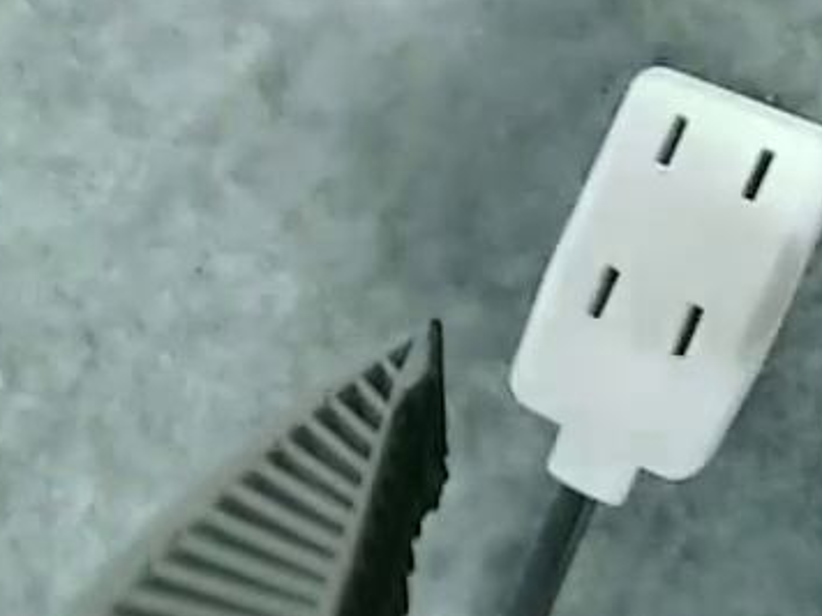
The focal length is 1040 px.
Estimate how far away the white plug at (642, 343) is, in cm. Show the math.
Physical span ≈ 5.8 cm
Edges: (578, 489), (751, 99)
Span in the image = √((751 - 578)² + (489 - 99)²) = 427 px
Distance from the camera = focal length × physical span / span in the image = 1040 × 5.8 / 427 = 14.1 cm
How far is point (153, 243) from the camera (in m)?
0.180
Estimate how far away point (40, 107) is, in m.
0.189
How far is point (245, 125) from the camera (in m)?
0.177
